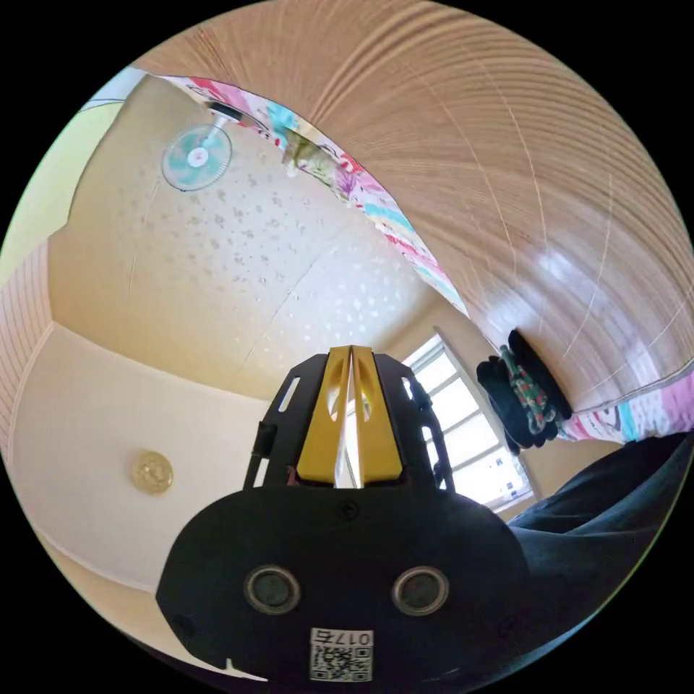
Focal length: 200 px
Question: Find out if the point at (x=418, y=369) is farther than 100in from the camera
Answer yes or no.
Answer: No.

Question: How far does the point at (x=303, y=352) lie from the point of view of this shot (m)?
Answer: 1.526m.

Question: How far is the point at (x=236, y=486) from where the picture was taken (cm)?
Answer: 125.9cm.

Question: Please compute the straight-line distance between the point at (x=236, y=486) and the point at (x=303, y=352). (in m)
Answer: 1.194m.

